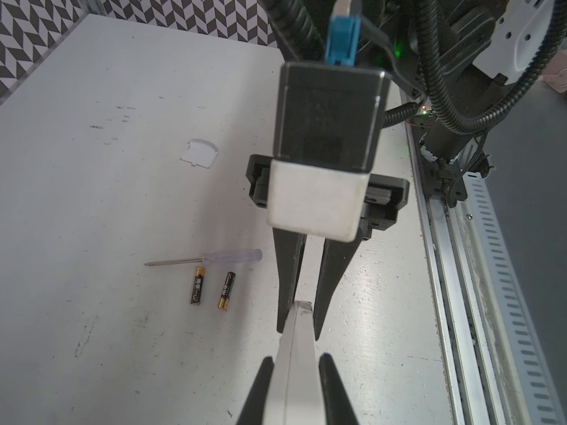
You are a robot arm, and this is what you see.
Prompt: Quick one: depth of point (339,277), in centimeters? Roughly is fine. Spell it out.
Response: Fourteen centimetres

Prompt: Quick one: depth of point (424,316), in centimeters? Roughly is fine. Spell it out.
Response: Thirty centimetres

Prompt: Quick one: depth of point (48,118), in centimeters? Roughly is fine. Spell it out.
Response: Forty-one centimetres

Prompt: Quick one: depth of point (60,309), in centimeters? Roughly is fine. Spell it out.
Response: Twenty-seven centimetres

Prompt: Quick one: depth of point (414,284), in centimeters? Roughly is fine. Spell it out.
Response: Thirty-two centimetres

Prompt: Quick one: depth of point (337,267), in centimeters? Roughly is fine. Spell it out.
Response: Fourteen centimetres

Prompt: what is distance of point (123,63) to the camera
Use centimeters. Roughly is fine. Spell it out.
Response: Fifty centimetres

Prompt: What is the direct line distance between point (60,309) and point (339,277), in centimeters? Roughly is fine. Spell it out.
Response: Thirty-two centimetres

